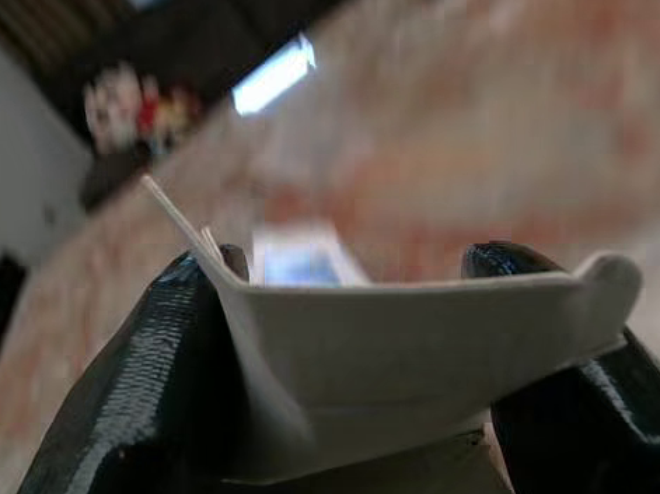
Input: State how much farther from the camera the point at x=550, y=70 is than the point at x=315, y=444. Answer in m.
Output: 0.306
